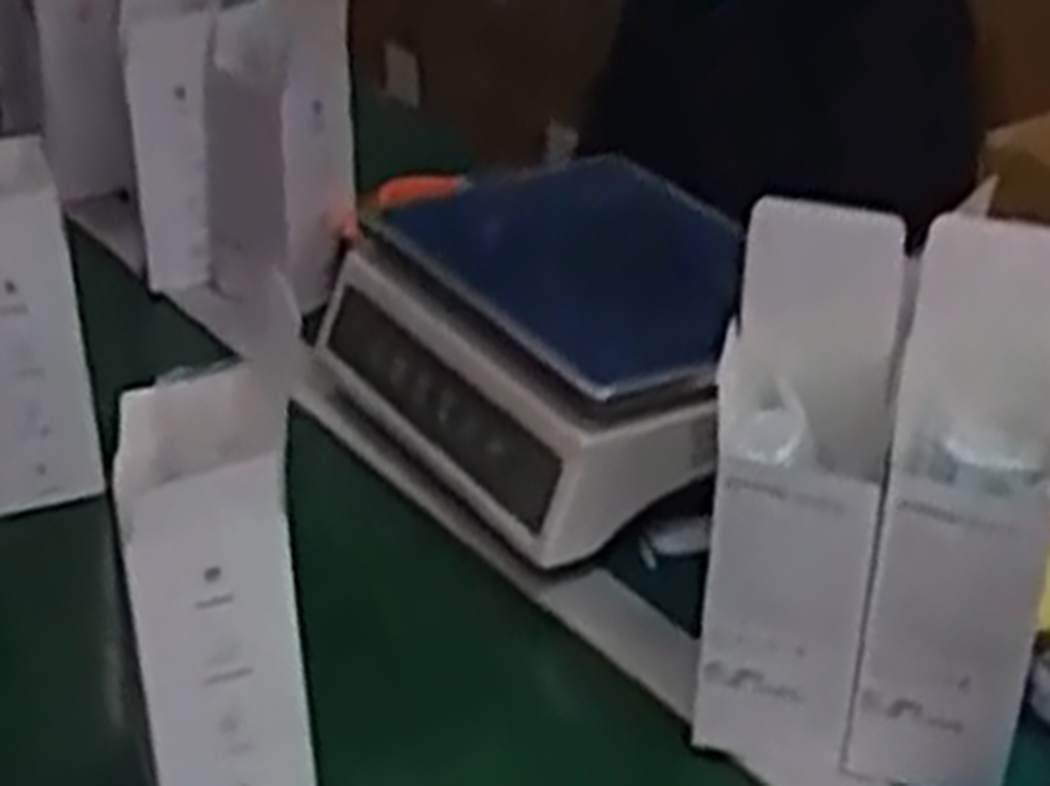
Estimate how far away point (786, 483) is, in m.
0.819
